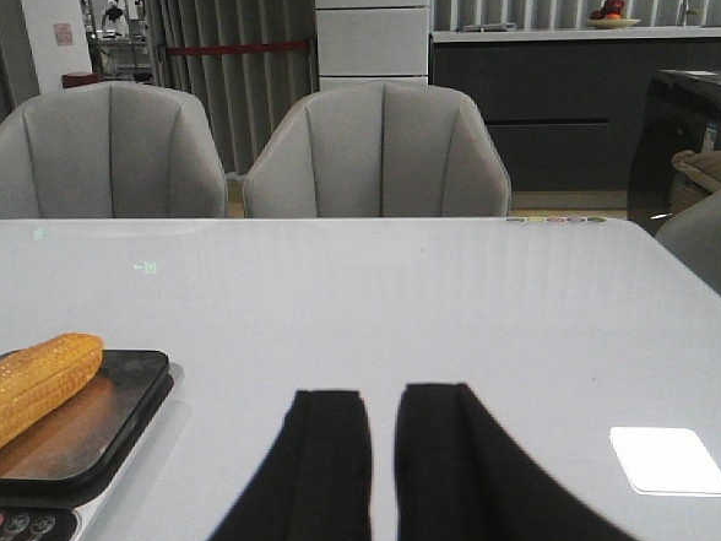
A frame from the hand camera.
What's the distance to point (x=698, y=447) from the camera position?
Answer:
0.403 m
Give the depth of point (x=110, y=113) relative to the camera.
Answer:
1.181 m
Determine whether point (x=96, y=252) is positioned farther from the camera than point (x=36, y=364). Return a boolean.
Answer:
true
